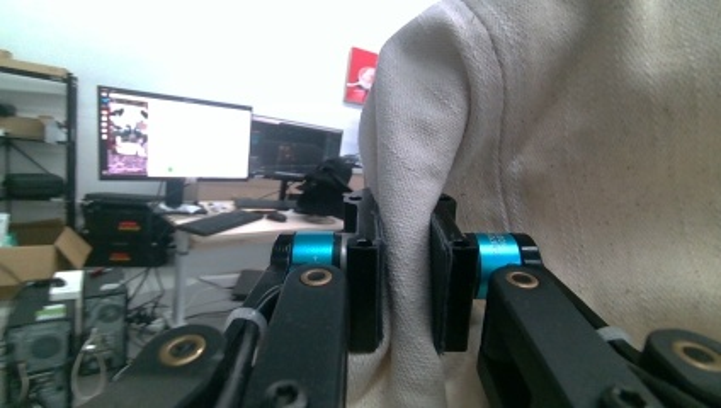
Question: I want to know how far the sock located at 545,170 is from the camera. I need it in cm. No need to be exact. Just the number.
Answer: 12

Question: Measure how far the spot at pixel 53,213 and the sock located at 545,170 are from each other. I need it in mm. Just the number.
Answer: 3061

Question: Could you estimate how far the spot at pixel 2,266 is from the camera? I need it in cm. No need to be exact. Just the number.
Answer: 187

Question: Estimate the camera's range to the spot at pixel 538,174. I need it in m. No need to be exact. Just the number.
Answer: 0.13

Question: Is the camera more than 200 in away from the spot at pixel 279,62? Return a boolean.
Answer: false

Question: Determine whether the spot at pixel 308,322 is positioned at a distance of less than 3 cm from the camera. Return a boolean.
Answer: false

